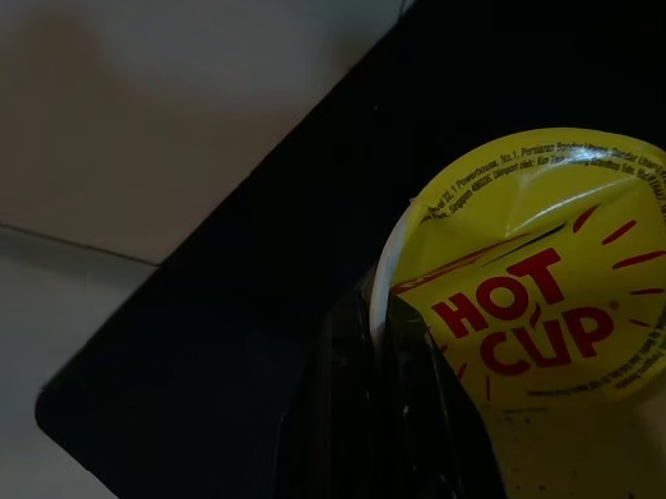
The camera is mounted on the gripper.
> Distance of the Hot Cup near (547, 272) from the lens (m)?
0.122
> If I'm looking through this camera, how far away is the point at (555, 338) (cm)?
13.3
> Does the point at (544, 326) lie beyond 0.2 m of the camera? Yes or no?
No.
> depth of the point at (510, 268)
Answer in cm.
12.3
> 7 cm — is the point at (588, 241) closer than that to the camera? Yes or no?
No.
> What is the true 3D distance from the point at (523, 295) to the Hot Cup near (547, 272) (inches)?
0.3
